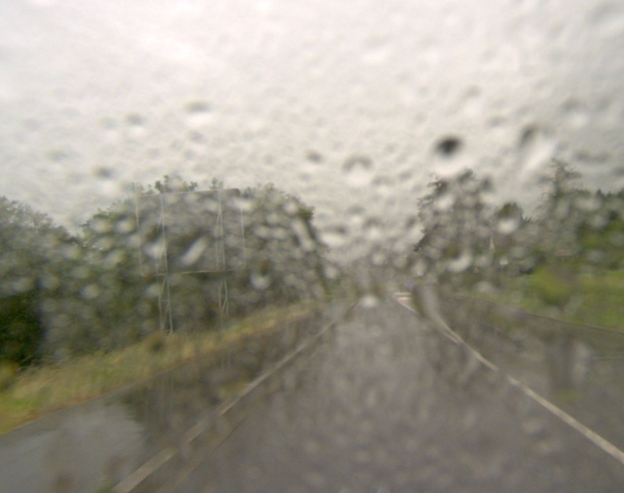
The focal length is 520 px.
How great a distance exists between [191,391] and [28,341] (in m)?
26.7

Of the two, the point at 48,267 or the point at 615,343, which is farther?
the point at 48,267

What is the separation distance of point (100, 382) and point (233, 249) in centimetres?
954

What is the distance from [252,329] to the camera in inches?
698

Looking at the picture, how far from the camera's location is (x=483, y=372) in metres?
7.78

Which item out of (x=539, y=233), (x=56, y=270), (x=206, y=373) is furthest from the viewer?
(x=539, y=233)

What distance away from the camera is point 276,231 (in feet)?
194

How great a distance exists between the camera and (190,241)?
18307 mm

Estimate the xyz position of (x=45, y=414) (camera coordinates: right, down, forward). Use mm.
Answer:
(-3171, 2060, 6611)

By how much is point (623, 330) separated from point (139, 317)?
3057 centimetres

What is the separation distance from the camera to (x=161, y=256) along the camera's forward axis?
18.5 meters

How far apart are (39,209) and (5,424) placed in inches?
1174

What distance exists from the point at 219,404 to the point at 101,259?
46004 millimetres

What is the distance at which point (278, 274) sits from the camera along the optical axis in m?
53.9

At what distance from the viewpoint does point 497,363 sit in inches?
351

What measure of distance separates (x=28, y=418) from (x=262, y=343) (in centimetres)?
1011

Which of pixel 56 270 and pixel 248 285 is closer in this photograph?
pixel 56 270

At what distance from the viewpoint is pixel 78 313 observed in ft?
91.8

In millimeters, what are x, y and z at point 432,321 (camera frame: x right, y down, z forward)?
(4288, 2649, 17566)

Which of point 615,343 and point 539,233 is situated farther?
point 539,233

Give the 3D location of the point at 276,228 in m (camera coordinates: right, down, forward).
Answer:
(-3.35, -1.73, 56.50)

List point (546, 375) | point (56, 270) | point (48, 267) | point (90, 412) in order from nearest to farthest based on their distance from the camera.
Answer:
1. point (90, 412)
2. point (546, 375)
3. point (56, 270)
4. point (48, 267)

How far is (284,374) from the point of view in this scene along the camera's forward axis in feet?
30.9
